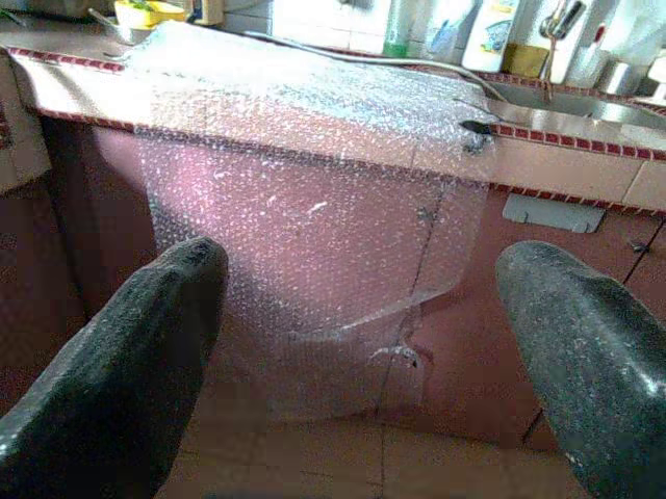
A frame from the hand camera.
The camera depth at the hanging bubble wrap at x=313, y=229 is 602 mm.
From the viewpoint of this photo, the spot at pixel x=564, y=142 is 529 mm away.
Between the hanging bubble wrap at x=313, y=229 and the spot at pixel x=564, y=142, the distance is 344 mm.
The distance of the spot at pixel x=466, y=151 from the spot at pixel x=385, y=149 is about 101 mm.
From the viewpoint of this photo, the spot at pixel x=302, y=339 is 714 mm away.
The camera depth at the spot at pixel x=543, y=273 is 84 mm.
The camera sees the spot at pixel x=466, y=151 at a depth of 529 mm.
The picture puts the spot at pixel x=198, y=362 at a depth of 78 mm.
